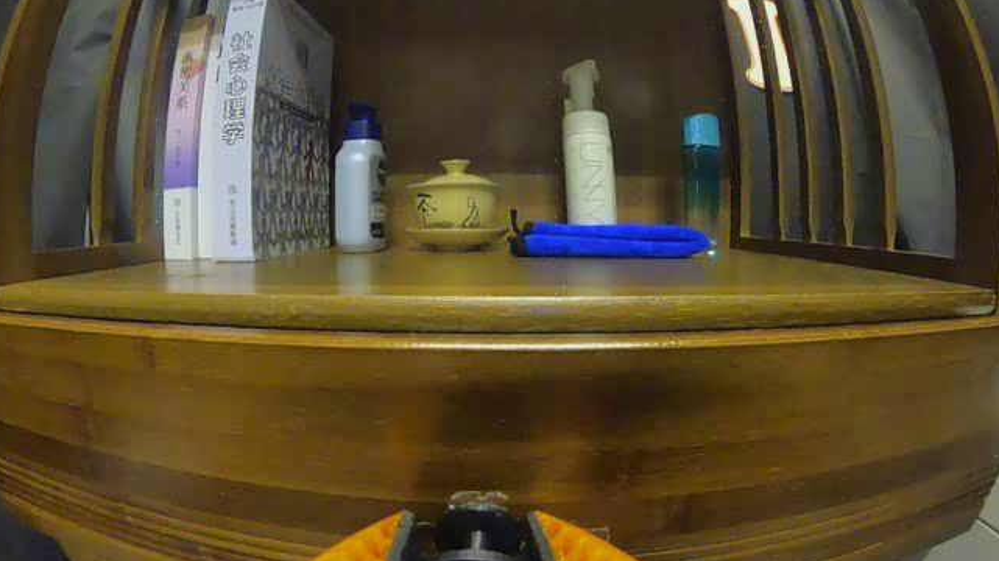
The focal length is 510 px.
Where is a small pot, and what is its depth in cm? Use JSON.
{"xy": [451, 200], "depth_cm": 39.5}
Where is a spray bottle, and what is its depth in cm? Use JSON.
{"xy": [589, 145], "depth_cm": 41.9}
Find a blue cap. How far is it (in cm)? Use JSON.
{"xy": [700, 127], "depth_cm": 39.6}
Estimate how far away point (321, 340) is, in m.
0.166
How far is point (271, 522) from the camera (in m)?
0.179
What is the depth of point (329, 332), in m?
0.180
